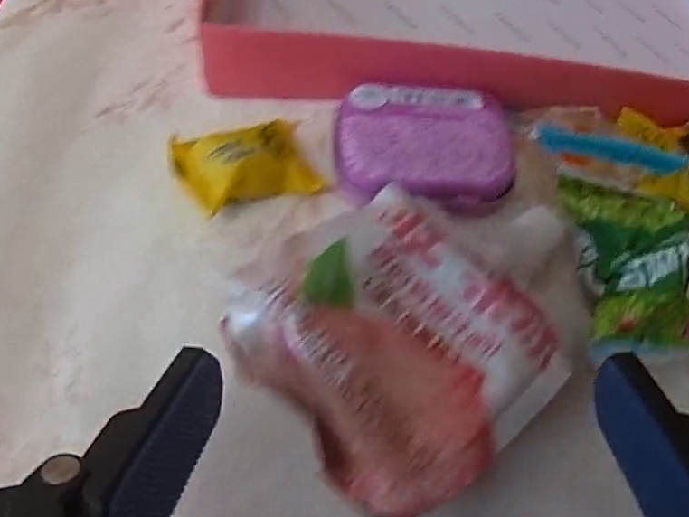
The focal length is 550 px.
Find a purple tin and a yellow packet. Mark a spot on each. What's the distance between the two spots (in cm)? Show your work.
Purple tin: pixel (424, 146), depth ≈ 17.1 cm
Yellow packet: pixel (243, 164), depth ≈ 15.6 cm
Offset in the image plane ≈ 5.3 cm
Depth offset = 17.1 - 15.6 = 1.5 cm
Distance = √(offset in the image plane² + depth offset²) = √(5.3² + 1.5²) = 5.5 cm
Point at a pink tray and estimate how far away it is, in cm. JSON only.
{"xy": [501, 61], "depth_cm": 18.5}
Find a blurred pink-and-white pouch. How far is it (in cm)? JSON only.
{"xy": [420, 359], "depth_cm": 11.9}
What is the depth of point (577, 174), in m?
0.16
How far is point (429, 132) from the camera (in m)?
0.17
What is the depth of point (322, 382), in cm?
11.0
